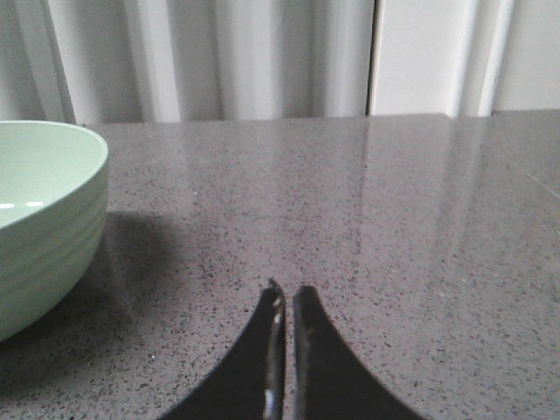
At what distance from the camera does point (196, 99) appear, in mm? Return JSON.

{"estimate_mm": 663}

depth of point (217, 129)
Report lengths in mm. Return JSON.

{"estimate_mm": 616}

Where along the depth axis is point (26, 291), counting from the camera, in mm? Return JSON.

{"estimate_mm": 214}

